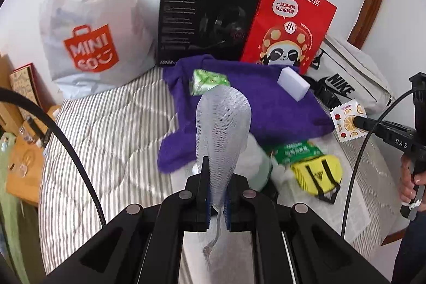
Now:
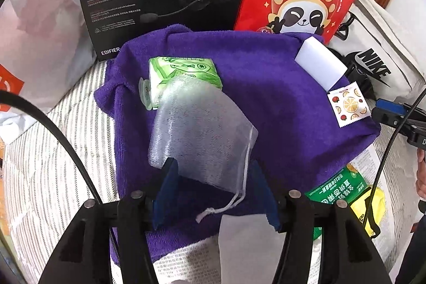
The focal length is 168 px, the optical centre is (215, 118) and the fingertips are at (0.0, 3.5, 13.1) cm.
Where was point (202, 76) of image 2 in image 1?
[221, 81]
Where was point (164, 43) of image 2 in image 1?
[201, 63]
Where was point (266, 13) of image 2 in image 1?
[259, 52]
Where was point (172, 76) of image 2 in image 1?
[206, 79]
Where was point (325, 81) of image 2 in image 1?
[296, 96]
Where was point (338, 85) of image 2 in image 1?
[305, 98]
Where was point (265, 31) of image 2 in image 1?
[258, 63]
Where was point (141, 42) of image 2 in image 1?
[189, 60]
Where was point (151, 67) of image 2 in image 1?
[194, 74]
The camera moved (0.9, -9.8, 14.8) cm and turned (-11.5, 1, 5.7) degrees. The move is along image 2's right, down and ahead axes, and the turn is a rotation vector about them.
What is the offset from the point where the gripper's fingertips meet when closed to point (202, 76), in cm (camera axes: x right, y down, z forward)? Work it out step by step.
Match in image 1: (221, 81)
Lens distortion: small
Corrected for the turn = (221, 81) rotated by (11.5, -1, -5.7) degrees = (213, 43)
Parallax in y = 43 - 76 = -33 px
Pixels from centre = 43 - 118 = -75 px
Depth = (focal length * move down - pixels from centre * move ahead) / parallax = (168 * (-9.8) - (-75) * 14.8) / (-33) = (-1646.4 - (-1110)) / (-33) = -536.4 / (-33) = 16.3 cm
Right of the camera = (x - centre x) * depth / focal length = (202 - 215) * 16.3 / 168 = -1.3 cm
Down from the camera = (y - centre y) * depth / focal length = (76 - 118) * 16.3 / 168 = -4.1 cm
From the fingertips = (right, down, depth) - fingertips = (-1.3, -4.1, 16.3) - (0.0, 3.5, 13.1) = (-1.3, -7.6, 3.2) cm
If I closed now, would that point be between the fingertips? no
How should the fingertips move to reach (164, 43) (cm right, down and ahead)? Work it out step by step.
Match in image 1: (201, 63)
Lens distortion: too large to triangulate
Depth ~ 18.3 cm
Right of the camera ~ -6.2 cm
Down from the camera ~ -9.2 cm
From the fingertips = (right, down, depth) - fingertips = (-6.2, -9.2, 18.3) - (0.0, 3.5, 13.1) = (-6.2, -12.7, 5.2) cm
If I closed now, would that point be between the fingertips? no
